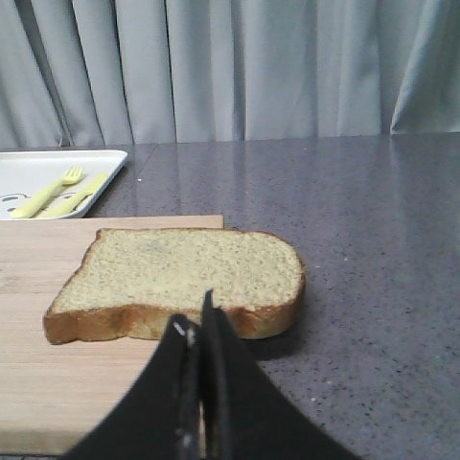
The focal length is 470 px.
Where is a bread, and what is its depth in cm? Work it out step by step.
Pixel: (184, 273)
Edge pixels: (62, 287), (304, 280)
Size in pixels = √((304 − 62)² + (287 − 280)²) = 242 px
Actual size ≈ 14.0 cm
Depth = focal length × actual size / size in pixels = 470 × 14.0 / 242 = 27.2 cm
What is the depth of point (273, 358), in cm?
25.7
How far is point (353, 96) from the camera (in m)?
0.71
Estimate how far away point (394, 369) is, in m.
0.24
